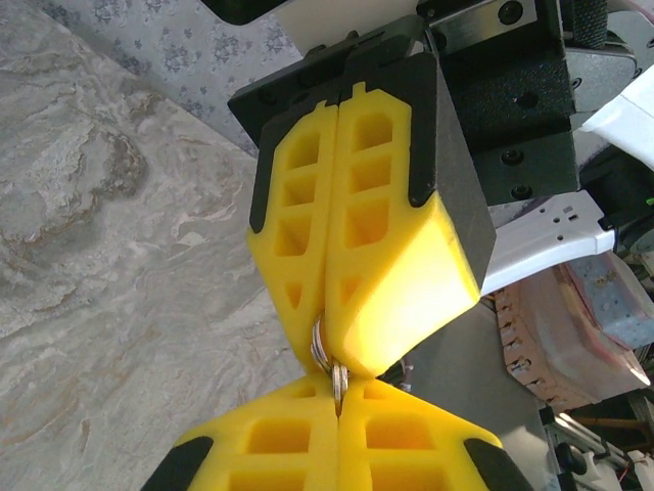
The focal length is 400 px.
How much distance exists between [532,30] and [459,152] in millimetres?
45

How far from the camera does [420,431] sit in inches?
2.72

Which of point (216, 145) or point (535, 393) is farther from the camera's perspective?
point (535, 393)

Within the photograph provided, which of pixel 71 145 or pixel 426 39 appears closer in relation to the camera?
pixel 426 39

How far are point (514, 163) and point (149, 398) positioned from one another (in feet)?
1.173

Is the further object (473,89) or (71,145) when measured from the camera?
(71,145)

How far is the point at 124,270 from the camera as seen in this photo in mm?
411

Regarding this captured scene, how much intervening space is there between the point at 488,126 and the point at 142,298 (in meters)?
0.383

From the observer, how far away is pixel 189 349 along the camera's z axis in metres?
0.406

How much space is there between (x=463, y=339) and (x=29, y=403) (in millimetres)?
654

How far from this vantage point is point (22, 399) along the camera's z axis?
0.988ft

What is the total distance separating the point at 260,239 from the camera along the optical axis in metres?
0.100

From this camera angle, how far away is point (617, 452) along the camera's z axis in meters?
0.814

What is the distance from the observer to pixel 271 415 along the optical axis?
71 mm

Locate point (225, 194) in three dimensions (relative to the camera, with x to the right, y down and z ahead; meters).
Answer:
(-0.152, -0.073, 0.572)

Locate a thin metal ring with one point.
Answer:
(322, 353)

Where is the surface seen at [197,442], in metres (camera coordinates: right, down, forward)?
(-0.021, 0.031, 0.062)

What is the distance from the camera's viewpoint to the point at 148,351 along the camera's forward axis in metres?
0.380
